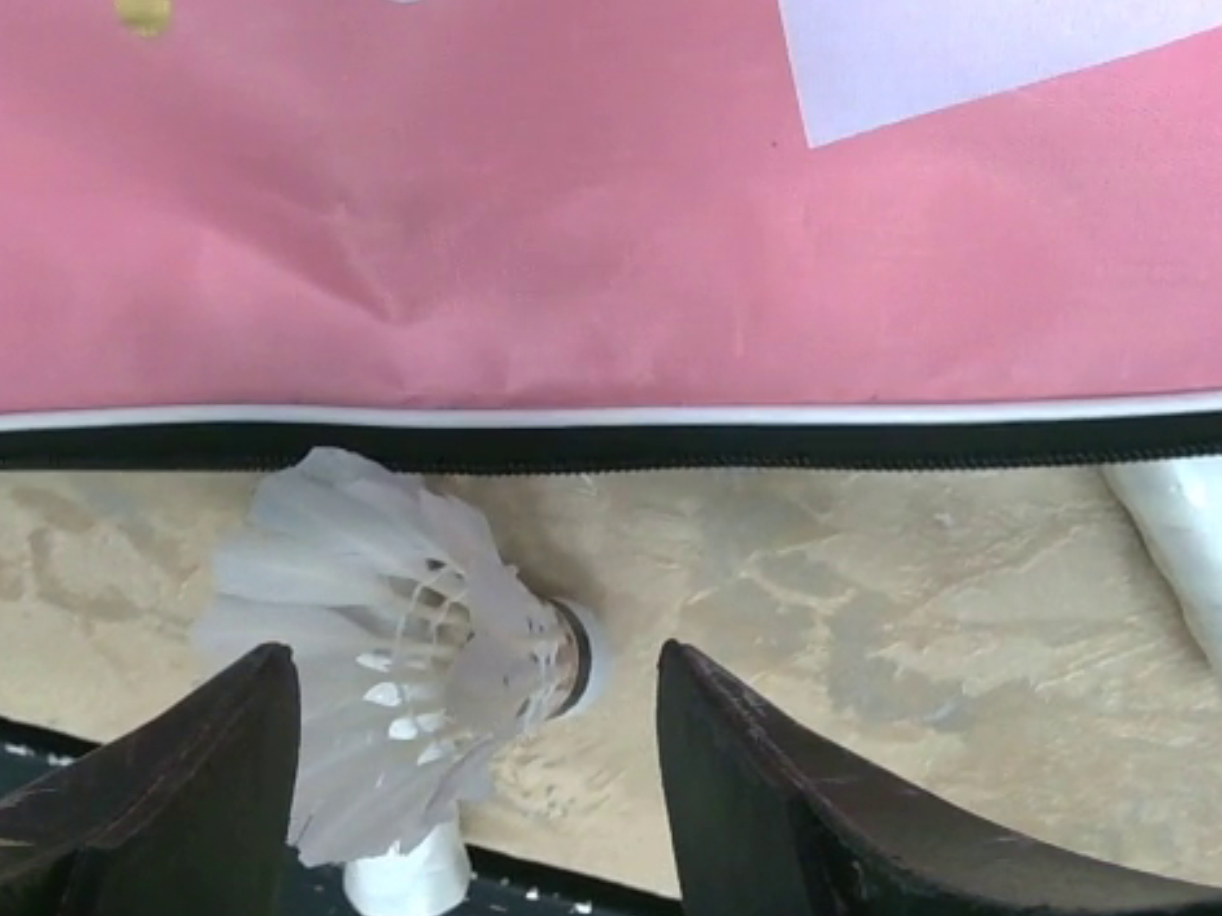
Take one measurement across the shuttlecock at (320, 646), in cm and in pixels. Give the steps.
Real size ≈ 5.4 cm
Endpoints: (217, 579), (492, 759)
Size in the image = √((492 − 217)² + (759 − 579)²) = 329 px
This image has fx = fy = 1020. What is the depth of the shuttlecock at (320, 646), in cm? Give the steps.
Depth = focal length × real size / size in the image = 1020 × 5.4 / 329 = 16.7 cm
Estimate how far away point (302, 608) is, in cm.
16.4
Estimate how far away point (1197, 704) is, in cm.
22.5
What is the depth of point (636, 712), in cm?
24.0
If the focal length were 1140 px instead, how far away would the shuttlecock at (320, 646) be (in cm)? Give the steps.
Depth = focal length × real size / size in the image = 1140 × 5.4 / 329 = 18.7 cm
